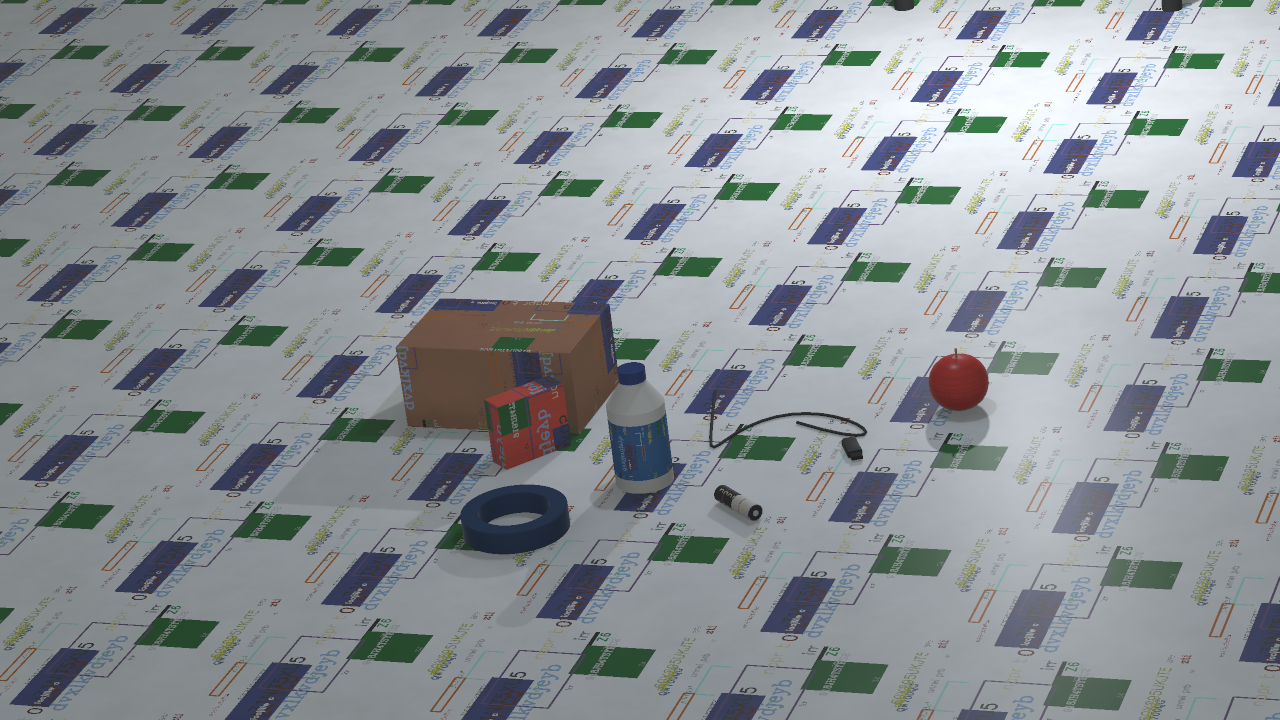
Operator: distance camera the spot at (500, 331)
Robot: 13.8 feet
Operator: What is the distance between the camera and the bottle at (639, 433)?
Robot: 13.1 feet
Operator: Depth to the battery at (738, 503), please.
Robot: 13.0 feet
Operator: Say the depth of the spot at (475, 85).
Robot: 17.2 feet
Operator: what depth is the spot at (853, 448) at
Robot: 13.3 feet
